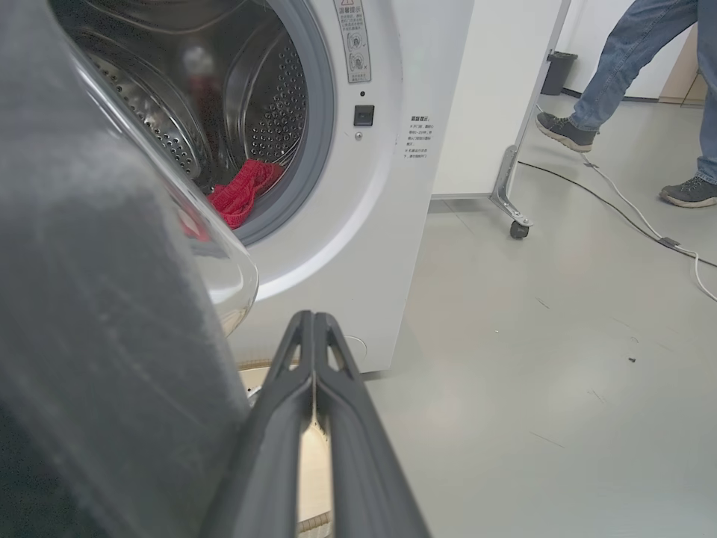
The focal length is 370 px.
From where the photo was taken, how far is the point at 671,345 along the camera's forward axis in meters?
0.863

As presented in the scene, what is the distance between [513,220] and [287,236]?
3.394ft

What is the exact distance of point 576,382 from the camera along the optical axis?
747mm

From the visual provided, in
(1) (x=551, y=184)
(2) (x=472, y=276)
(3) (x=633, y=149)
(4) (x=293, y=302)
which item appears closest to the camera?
(4) (x=293, y=302)

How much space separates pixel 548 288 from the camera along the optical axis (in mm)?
1000

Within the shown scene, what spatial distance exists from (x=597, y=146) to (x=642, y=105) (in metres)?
1.649

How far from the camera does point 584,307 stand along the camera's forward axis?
947 millimetres

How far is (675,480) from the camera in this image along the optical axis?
59.6 centimetres

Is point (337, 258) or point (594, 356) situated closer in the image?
point (337, 258)

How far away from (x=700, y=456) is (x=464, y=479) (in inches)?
16.90

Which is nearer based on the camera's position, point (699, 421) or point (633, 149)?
point (699, 421)

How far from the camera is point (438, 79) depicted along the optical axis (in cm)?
38.9

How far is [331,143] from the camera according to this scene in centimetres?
42.3

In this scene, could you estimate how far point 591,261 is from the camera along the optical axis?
1.128 m

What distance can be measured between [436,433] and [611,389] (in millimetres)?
383

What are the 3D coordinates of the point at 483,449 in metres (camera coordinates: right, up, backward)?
(0.205, -0.297, -0.604)

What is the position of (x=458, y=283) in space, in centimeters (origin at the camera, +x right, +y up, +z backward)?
(25.5, -3.9, -97.2)

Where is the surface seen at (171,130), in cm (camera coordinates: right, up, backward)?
(-33.1, 24.6, -62.1)

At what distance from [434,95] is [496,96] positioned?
0.778 meters

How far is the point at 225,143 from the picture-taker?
2.177ft

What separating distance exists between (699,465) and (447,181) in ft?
2.892

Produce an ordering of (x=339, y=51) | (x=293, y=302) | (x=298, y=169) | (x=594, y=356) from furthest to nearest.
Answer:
(x=594, y=356) > (x=293, y=302) > (x=298, y=169) > (x=339, y=51)
